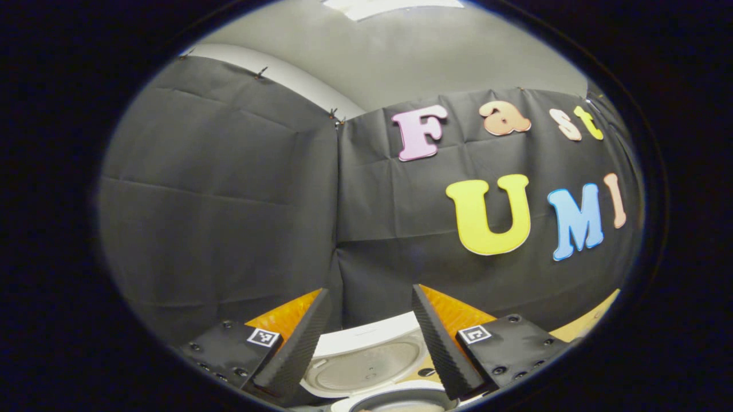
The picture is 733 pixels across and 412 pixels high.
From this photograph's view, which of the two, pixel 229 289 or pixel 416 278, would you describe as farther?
pixel 416 278

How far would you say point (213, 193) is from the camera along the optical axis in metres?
0.445

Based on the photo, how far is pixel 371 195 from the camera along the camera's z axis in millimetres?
875

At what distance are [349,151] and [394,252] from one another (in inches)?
27.41

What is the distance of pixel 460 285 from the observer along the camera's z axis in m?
0.587

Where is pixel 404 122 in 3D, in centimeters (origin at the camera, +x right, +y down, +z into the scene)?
(19.9, -55.1, 89.7)

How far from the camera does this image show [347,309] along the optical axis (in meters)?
0.774

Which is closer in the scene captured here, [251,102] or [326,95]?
[251,102]

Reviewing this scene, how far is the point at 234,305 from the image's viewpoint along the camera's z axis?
408 mm

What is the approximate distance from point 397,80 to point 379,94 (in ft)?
1.282

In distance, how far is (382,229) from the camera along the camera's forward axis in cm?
79.8

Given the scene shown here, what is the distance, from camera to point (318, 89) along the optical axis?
6.114 feet

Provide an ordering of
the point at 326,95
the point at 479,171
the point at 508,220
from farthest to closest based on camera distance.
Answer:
the point at 326,95 → the point at 479,171 → the point at 508,220

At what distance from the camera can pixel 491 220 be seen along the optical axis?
23.01 inches

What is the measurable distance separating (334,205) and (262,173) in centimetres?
42.1

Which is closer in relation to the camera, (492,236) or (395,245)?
(492,236)

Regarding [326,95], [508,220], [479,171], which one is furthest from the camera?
[326,95]

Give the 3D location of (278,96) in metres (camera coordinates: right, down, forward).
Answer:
(-0.488, -0.690, 0.720)

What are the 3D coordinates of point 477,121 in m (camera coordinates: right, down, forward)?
(0.533, -0.490, 0.684)

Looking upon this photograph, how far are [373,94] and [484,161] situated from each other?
7.732 ft

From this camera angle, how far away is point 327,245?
33.15 inches

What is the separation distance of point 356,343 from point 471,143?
2.891ft

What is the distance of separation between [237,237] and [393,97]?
277.6cm
